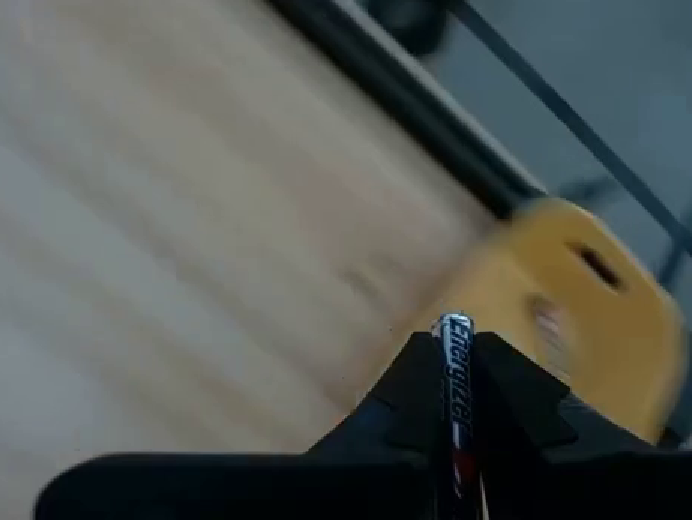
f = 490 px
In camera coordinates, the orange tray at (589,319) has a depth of 250 millimeters.
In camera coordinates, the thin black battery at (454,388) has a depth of 89 millimeters.
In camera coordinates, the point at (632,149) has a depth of 1343 millimeters.
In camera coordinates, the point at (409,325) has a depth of 243 millimeters.
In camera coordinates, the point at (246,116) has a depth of 242 millimeters.
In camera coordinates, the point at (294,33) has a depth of 259 millimeters.
